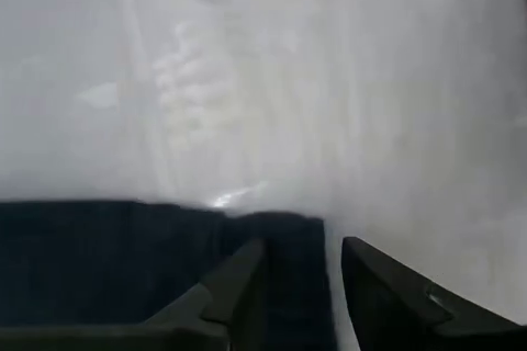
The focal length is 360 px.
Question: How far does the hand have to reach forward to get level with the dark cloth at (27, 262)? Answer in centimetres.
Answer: 1.4 centimetres.

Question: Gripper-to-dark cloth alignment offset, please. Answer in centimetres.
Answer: 9.8 centimetres left / 1.2 centimetres down.

